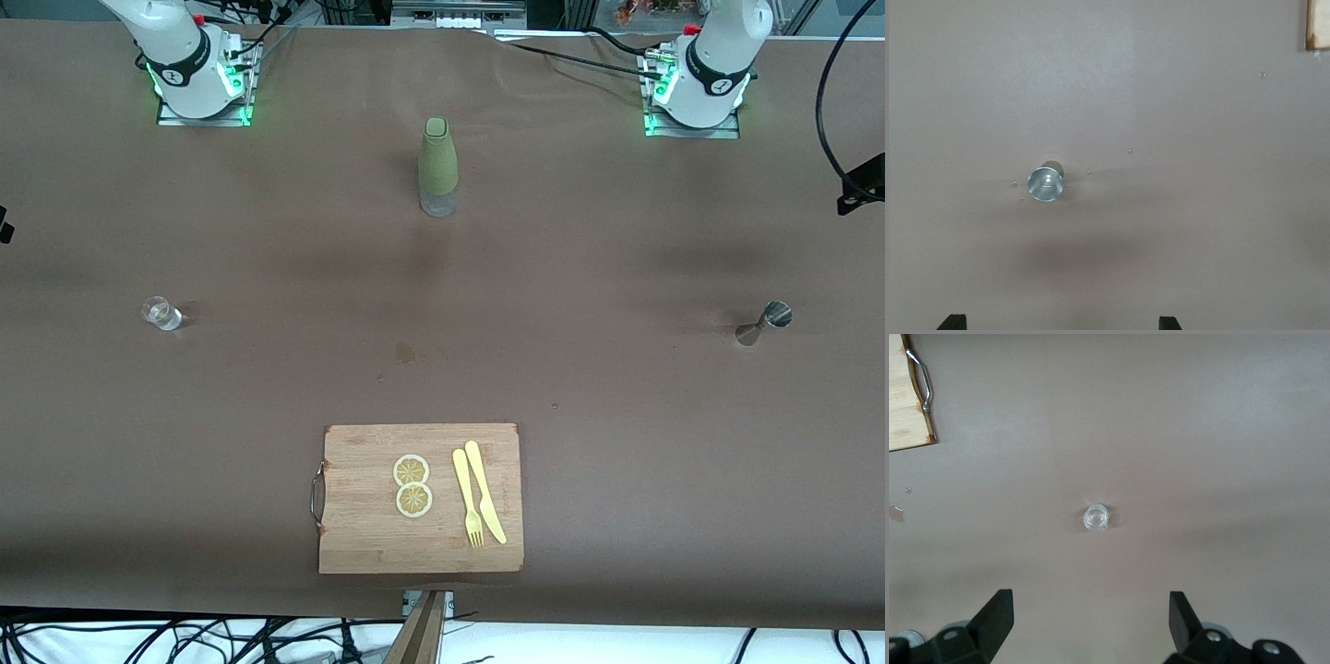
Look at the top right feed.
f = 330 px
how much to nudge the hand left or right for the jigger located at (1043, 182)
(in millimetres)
47 millimetres left, approximately.

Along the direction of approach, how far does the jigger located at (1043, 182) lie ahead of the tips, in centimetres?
Looks like 29.1 centimetres.

